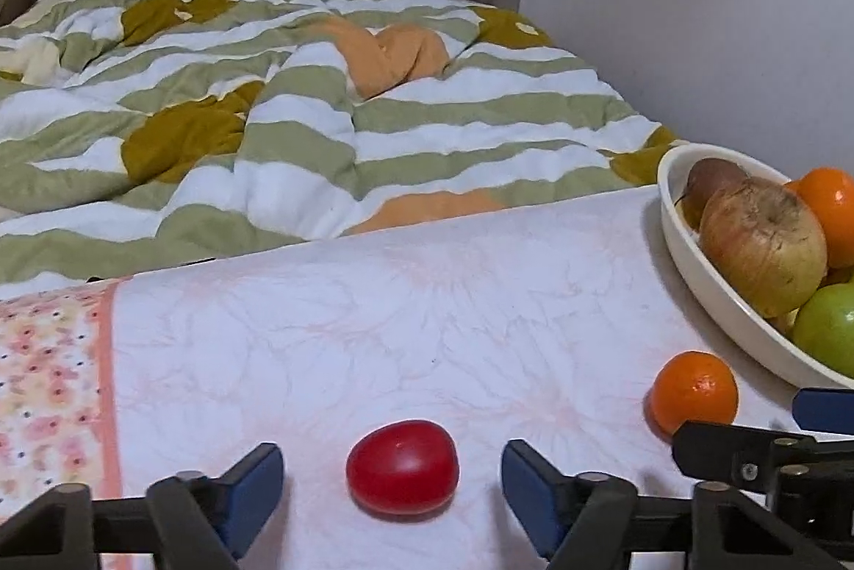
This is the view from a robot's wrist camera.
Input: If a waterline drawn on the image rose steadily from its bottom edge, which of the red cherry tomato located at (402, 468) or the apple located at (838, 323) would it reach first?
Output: The red cherry tomato
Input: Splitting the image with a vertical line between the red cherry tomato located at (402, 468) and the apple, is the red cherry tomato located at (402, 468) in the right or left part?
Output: Left
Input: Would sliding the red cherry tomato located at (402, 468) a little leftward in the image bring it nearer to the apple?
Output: No
